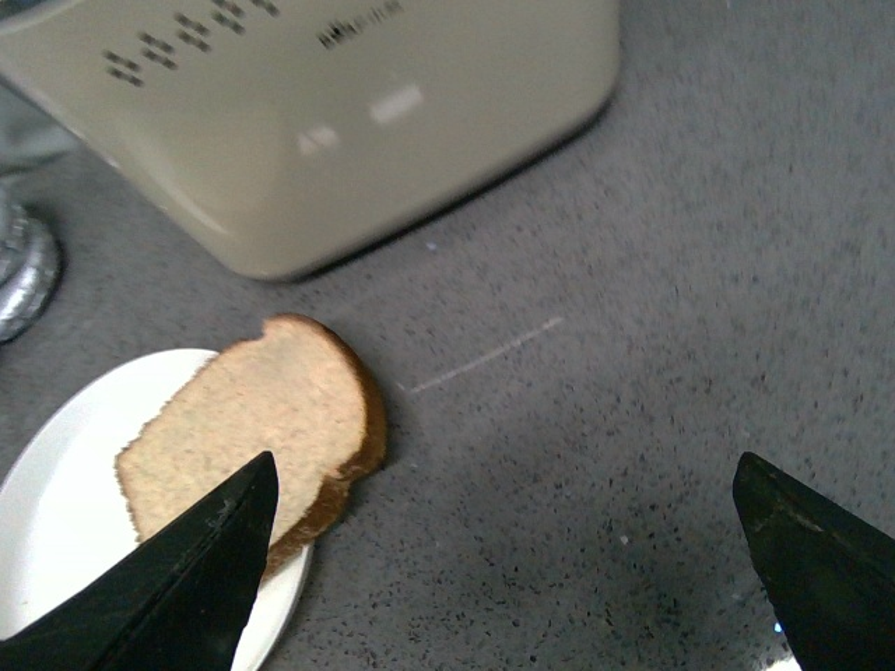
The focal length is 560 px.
Query: What is the remaining forward travel for the fingers to reach the bread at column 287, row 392?
[A] 8.9cm
[B] 19.1cm
[C] 28.1cm
[D] 13.1cm
Result: D
Query: How far do the fingertips need to slide left or right to match up with the bread?
[A] left 8.1cm
[B] right 8.1cm
Result: A
